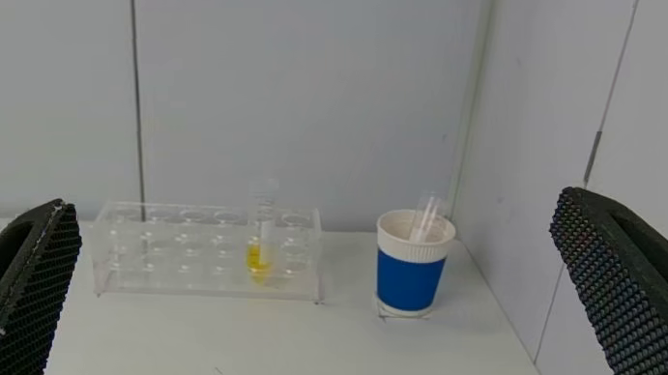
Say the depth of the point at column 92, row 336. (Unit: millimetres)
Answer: Approximately 564mm.
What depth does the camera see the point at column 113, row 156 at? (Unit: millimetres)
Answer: Approximately 774mm.
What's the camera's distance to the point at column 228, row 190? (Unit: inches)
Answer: Approximately 31.9in.
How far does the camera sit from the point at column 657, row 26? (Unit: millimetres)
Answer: Approximately 461mm.
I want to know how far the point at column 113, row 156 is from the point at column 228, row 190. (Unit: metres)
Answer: Approximately 0.151m.
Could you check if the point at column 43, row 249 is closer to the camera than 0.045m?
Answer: No.
